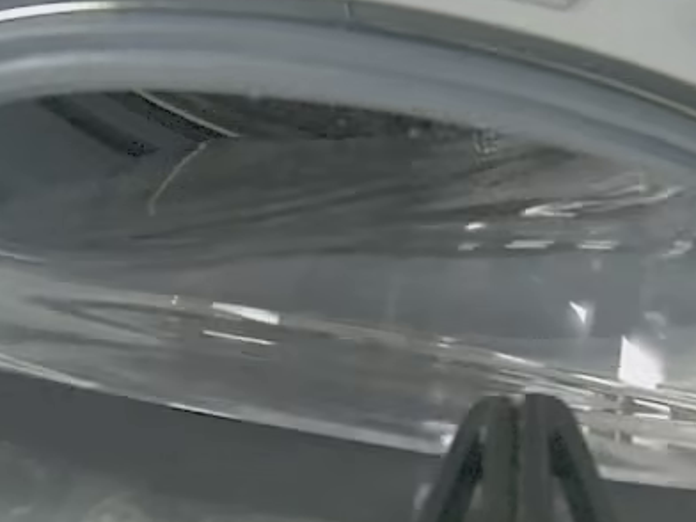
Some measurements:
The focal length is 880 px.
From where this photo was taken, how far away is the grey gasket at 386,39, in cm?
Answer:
16.9 centimetres
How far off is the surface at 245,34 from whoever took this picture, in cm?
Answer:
17.0 centimetres
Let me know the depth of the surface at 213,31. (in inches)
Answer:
6.7 inches
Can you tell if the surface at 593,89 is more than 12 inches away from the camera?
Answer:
no
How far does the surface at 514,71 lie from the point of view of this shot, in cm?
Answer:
17.0 centimetres
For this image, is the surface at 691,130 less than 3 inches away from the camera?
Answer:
no
